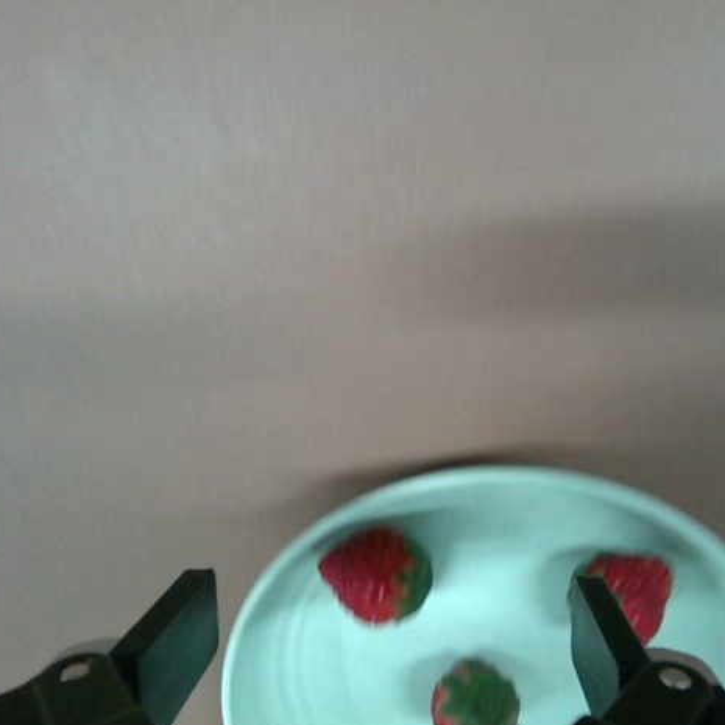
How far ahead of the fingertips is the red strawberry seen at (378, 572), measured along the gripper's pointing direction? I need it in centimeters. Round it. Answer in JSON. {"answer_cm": 4}
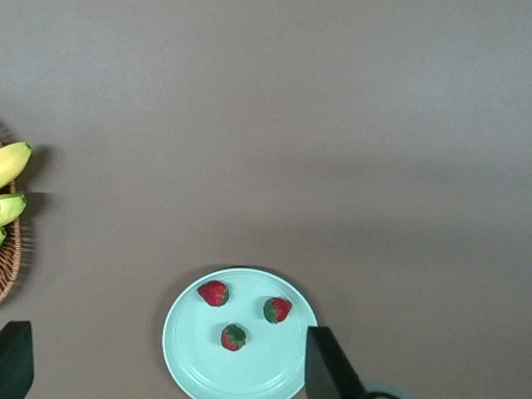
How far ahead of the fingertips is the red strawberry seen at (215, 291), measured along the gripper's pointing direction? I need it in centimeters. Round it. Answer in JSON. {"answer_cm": 41}
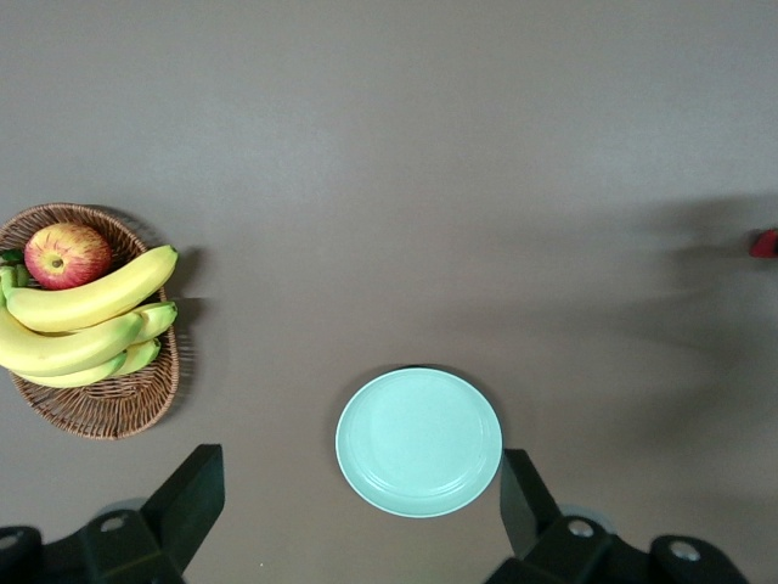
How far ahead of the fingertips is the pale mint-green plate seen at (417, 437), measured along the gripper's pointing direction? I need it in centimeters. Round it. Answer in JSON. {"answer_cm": 41}
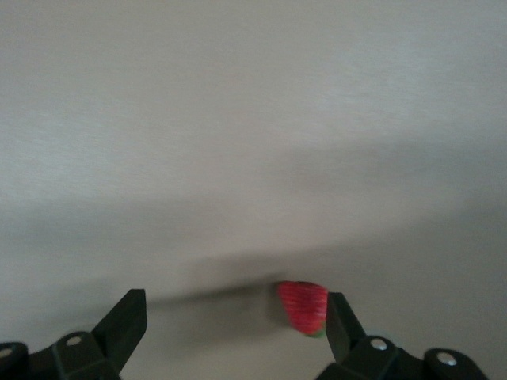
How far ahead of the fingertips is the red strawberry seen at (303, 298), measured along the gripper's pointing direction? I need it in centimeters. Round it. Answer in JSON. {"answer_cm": 2}
